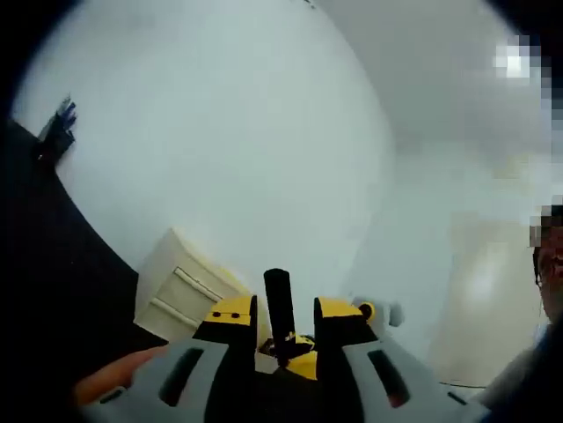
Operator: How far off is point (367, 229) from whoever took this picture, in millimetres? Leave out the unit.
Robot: 971
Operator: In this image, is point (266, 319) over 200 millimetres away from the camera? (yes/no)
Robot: yes
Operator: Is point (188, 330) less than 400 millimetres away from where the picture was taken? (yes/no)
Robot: yes
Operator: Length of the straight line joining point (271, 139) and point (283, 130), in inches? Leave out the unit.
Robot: 2.5
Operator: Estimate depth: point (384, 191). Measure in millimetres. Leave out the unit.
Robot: 1089
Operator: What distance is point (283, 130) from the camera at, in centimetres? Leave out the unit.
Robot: 56.8
